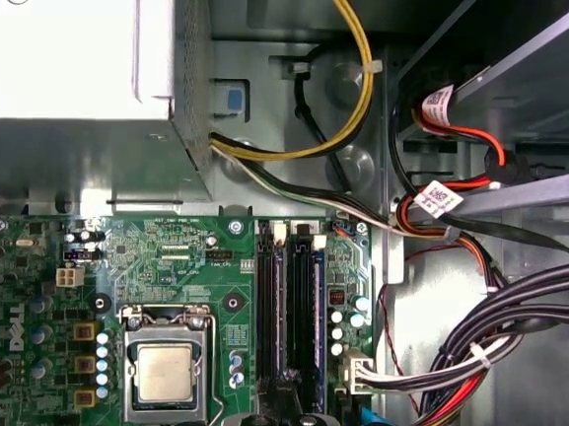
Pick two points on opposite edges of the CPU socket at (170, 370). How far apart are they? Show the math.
Real size ≈ 4.5 cm
Edge pixels: (125, 369), (207, 371)
Size in the image = √((207 − 125)² + (371 − 369)²) = 82 px
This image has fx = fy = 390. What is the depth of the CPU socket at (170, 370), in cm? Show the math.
Depth = focal length × real size ÷ size in the image = 390 × 4.5 ÷ 82 = 21.4 cm
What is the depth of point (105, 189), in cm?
18.7
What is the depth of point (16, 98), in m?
0.081
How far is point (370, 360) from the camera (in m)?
0.202
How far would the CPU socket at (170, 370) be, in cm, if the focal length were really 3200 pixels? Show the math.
Depth = focal length × real size ÷ size in the image = 3200 × 4.5 ÷ 82 = 175.6 cm
